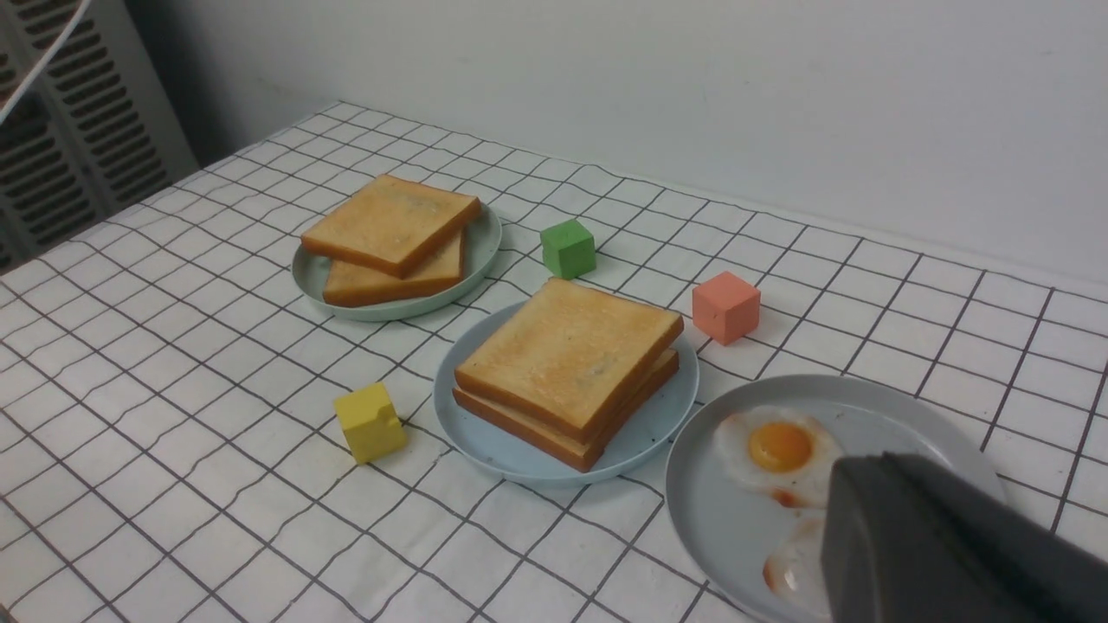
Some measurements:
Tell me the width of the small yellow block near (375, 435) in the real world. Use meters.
approx. 0.04 m
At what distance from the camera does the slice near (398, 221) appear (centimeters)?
approx. 70 cm
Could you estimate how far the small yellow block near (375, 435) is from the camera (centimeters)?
approx. 52 cm
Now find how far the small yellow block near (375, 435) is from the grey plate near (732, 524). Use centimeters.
approx. 24 cm
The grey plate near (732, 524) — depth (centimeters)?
approx. 46 cm
